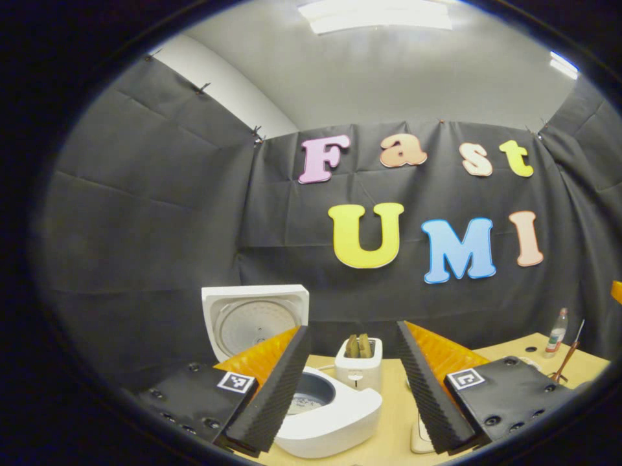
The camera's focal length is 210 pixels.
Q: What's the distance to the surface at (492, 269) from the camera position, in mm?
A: 664
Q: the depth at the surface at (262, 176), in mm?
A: 1325
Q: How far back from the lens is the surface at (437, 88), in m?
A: 1.429
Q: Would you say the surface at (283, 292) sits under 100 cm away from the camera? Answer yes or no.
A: yes
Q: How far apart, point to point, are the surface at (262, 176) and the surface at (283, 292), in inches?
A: 42.0
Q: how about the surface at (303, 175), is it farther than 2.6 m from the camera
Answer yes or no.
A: no
